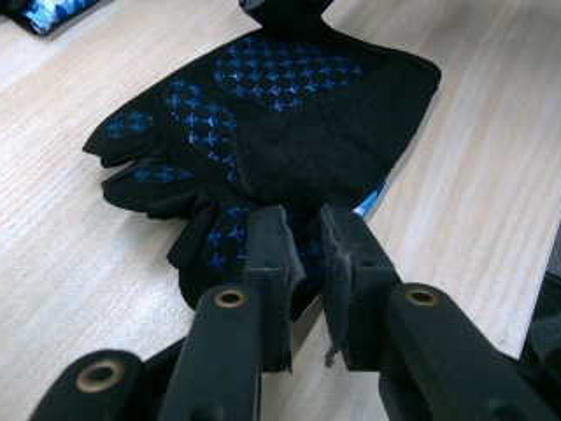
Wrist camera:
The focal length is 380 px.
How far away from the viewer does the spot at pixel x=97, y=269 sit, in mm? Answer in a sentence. The spot at pixel x=97, y=269 sits 109 mm from the camera.
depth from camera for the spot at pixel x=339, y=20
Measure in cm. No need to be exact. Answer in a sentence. The estimated depth of the spot at pixel x=339, y=20 from the camera is 17 cm.
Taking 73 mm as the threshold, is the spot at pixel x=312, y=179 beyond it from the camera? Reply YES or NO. YES
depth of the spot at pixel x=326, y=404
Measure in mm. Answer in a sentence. The spot at pixel x=326, y=404 is at a depth of 97 mm.
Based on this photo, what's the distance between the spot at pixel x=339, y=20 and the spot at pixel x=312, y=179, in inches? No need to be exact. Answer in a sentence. The spot at pixel x=339, y=20 and the spot at pixel x=312, y=179 are 4 in apart.
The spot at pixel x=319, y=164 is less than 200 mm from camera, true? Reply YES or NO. YES
